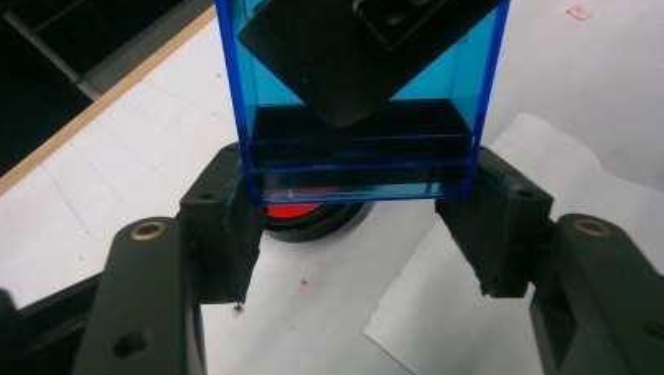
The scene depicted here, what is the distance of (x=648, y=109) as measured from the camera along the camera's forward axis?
15.0 cm

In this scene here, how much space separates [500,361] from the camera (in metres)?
0.116

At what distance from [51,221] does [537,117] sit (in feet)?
1.073

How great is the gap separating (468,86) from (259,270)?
0.436 ft

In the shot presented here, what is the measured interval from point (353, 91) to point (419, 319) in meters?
0.101

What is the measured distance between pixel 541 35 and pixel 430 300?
164 millimetres

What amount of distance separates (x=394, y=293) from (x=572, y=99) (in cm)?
12.4

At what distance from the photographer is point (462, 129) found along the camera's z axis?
72 millimetres

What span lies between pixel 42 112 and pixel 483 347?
1.726 metres

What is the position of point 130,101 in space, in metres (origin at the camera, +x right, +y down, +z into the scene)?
(-0.194, -0.084, 0.345)

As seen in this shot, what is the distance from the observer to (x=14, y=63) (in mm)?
1238

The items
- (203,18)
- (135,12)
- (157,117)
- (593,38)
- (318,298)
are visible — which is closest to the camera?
(318,298)

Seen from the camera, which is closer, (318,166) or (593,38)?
(318,166)

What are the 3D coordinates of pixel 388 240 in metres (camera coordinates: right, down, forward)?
(0.025, 0.024, 0.157)

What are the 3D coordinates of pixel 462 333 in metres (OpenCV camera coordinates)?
(0.046, 0.051, 0.125)

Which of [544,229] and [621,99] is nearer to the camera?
[544,229]

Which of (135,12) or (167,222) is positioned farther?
(135,12)

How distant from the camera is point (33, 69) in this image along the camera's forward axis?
127.6 cm

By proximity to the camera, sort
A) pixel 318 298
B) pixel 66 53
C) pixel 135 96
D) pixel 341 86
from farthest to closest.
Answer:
pixel 66 53 → pixel 135 96 → pixel 318 298 → pixel 341 86

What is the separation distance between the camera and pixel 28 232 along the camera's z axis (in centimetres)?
26.7

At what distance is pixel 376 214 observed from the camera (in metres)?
0.168

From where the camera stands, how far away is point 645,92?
6.12 inches

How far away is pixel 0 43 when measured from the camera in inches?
46.93
